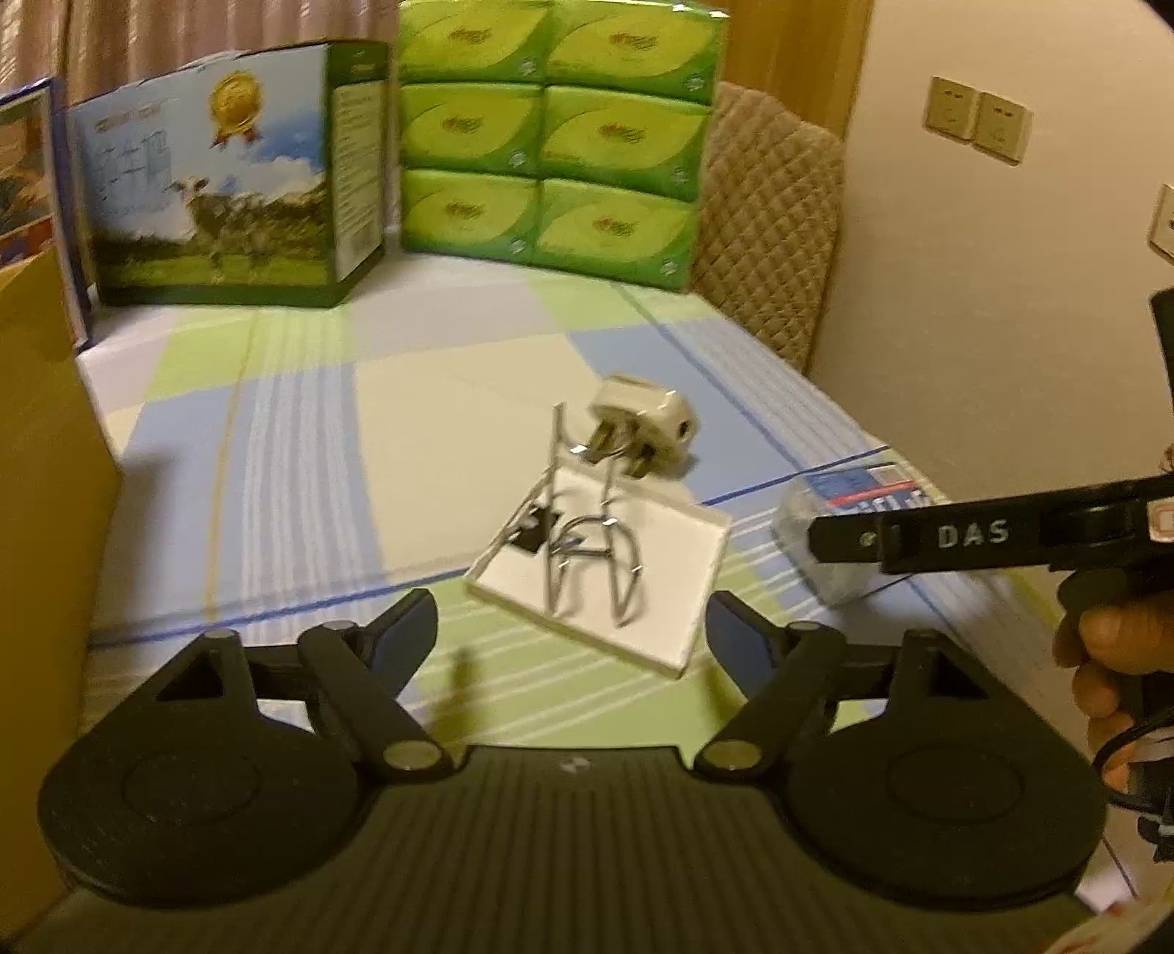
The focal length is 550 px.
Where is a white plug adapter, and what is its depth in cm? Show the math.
Position in the image: (646, 426)
Endpoints: (590, 410), (689, 445)
Size in the image = sqrt((689 - 590)^2 + (445 - 410)^2) = 105 px
Actual size: about 5.0 cm
Distance from the camera = focal length * actual size / size in the image = 550 * 5.0 / 105 = 26.2 cm
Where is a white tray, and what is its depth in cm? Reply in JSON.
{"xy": [680, 563], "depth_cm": 22.7}
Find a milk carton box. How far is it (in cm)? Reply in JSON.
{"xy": [221, 191], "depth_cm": 29.9}
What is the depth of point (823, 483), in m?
0.22
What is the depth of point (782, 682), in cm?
7.8
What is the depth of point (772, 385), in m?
0.36
